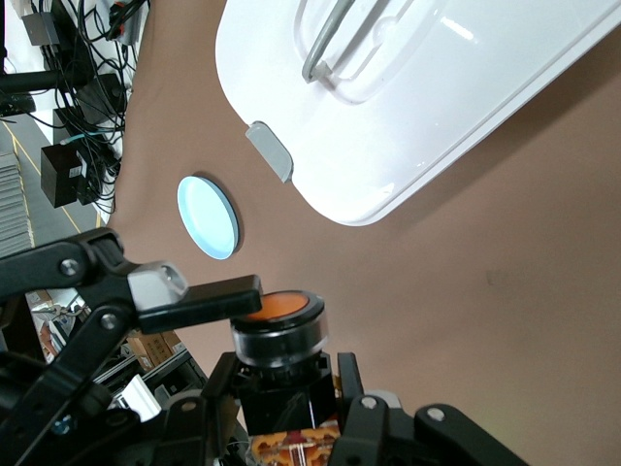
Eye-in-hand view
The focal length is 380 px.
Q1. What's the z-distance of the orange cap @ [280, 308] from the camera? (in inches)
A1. 5.5 in

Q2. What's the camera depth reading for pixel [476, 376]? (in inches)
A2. 20.3 in

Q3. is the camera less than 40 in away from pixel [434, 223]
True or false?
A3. True

